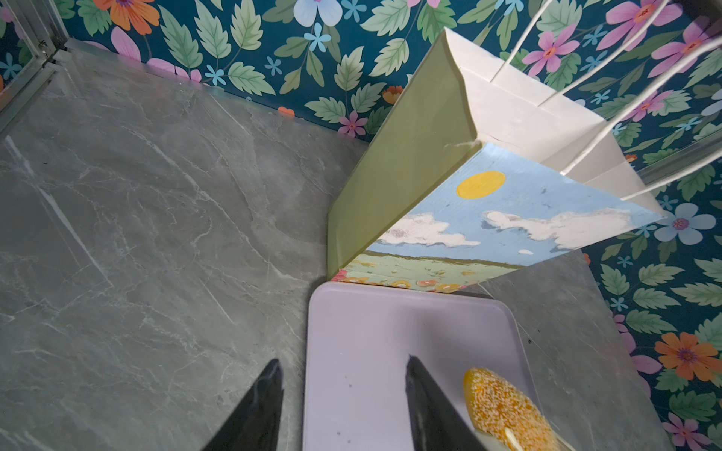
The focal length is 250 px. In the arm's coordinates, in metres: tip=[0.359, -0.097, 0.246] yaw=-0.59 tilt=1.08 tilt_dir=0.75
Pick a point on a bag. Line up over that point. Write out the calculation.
Bag: pixel (487, 218)
Where the gripper would land: (260, 392)
Offset right in the picture ≈ 0.135 m
Offset up in the picture ≈ 0.108 m
Picture right, in the arm's axes = (cos(yaw), sin(yaw)) = (cos(-0.59), sin(-0.59)) = (0.831, -0.556)
Picture up, in the arm's axes = (-sin(yaw), cos(yaw)) = (0.556, 0.831)
Move = offset right × picture right + offset up × picture up = 0.135 × (0.831, -0.556) + 0.108 × (0.556, 0.831) = (0.172, 0.015) m
New position = tip + move = (0.359, -0.097) + (0.172, 0.015) = (0.531, -0.082) m
Length of the move = √(0.172² + 0.015²) = 0.173 m
Lined up before the move (within 0.02 m)? 0.173 ≥ 0.02, so no
